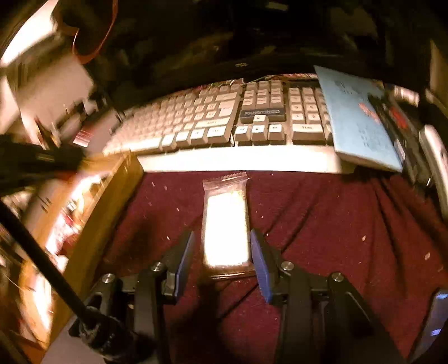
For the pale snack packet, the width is 4 cm.
